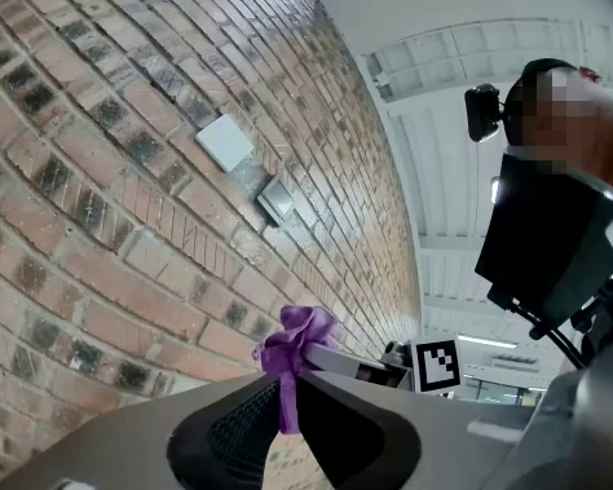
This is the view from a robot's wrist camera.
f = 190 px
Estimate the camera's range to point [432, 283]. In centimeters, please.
approx. 243.6 cm

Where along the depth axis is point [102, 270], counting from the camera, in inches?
approx. 7.2 in

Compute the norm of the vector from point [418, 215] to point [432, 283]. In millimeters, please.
approx. 1130 mm

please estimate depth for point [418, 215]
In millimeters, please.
approx. 1898 mm

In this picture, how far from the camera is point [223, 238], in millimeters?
approx. 334 mm

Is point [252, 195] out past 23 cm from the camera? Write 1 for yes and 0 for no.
1

